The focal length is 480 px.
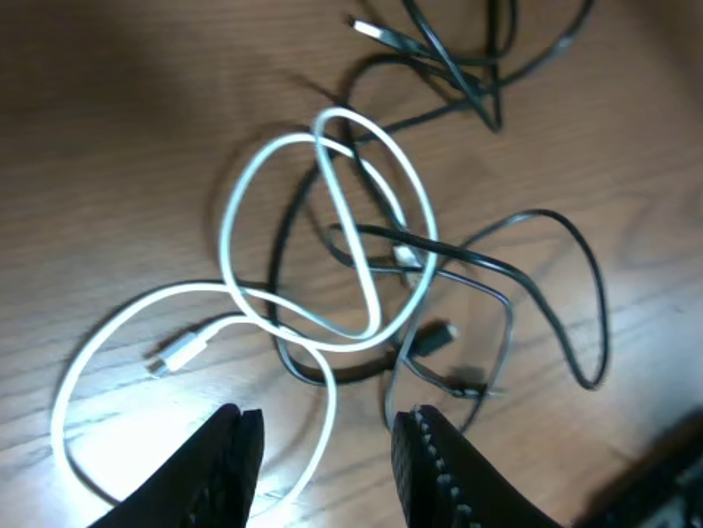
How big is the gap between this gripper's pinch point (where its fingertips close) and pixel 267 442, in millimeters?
143

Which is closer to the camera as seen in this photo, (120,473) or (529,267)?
(120,473)

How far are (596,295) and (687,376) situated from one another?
0.476ft

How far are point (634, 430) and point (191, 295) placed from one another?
0.35 m

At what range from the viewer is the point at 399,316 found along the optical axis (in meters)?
0.25

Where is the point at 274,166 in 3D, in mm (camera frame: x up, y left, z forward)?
(45, 36, 217)

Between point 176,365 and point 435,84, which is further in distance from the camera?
point 435,84

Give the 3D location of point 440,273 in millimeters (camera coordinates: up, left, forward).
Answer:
(-5, -49, 267)

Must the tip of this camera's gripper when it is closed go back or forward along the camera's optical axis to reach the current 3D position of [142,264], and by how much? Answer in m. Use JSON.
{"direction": "forward", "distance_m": 0.097}

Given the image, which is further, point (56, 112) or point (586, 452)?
point (586, 452)

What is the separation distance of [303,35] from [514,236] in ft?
0.56

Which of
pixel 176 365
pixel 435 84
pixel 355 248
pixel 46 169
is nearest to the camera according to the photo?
pixel 46 169

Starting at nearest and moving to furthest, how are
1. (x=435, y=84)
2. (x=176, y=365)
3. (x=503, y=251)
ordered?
(x=176, y=365), (x=435, y=84), (x=503, y=251)

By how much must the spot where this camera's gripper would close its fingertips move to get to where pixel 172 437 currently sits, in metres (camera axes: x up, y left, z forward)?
(-0.041, 0.072, 0.107)

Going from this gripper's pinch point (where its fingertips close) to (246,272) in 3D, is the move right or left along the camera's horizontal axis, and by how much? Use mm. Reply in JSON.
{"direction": "left", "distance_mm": 42}

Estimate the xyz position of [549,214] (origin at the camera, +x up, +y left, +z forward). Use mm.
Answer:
(31, -126, 309)

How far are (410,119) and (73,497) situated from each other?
0.762 feet

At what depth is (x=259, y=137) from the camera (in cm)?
21.3

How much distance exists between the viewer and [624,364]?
361 millimetres

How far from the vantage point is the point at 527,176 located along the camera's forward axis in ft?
0.98

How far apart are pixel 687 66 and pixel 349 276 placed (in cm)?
33.5

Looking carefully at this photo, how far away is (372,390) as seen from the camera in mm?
252

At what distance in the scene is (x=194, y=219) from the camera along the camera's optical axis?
0.658 feet

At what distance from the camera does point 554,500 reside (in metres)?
0.33

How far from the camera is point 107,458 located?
0.19 meters

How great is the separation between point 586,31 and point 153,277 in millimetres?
311

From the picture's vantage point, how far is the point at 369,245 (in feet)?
0.80
